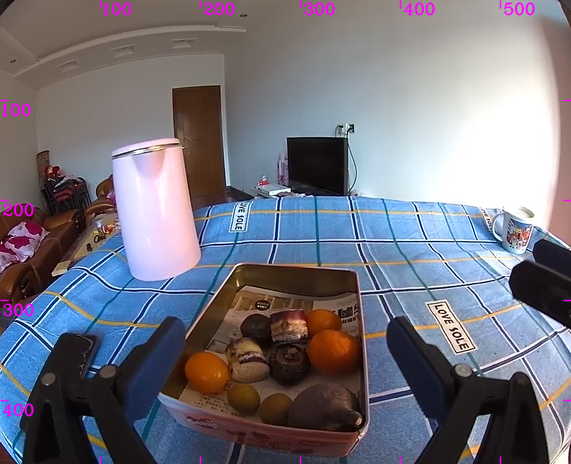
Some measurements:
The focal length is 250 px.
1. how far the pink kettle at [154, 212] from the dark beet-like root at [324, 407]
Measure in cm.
33 cm
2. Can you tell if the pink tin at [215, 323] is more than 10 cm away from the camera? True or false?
True
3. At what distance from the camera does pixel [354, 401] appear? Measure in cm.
13 cm
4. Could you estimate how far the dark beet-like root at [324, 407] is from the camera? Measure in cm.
12 cm
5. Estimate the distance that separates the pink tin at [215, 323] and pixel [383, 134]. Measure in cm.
163 cm
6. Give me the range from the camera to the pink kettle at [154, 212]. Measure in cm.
32 cm
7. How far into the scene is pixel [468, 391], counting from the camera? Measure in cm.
5 cm
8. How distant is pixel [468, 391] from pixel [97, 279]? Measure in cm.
45 cm
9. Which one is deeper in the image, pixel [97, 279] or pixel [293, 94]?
Pixel [293, 94]
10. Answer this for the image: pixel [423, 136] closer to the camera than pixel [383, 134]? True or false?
True
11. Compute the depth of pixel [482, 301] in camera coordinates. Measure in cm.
26 cm
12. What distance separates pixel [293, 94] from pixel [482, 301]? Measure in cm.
248 cm
